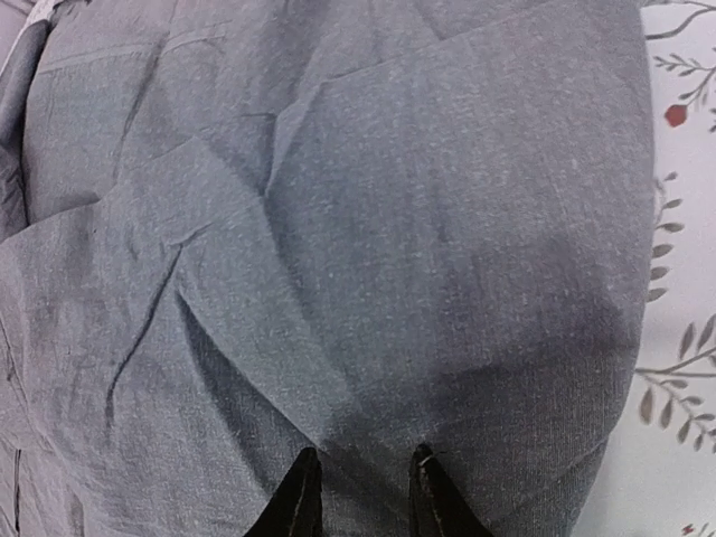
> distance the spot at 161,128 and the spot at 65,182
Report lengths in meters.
0.087
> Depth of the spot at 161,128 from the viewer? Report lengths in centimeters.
14.2
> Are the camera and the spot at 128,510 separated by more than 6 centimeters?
yes
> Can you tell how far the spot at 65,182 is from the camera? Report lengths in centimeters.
16.9
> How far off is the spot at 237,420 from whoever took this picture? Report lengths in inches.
4.4
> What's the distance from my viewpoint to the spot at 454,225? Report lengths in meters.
0.100
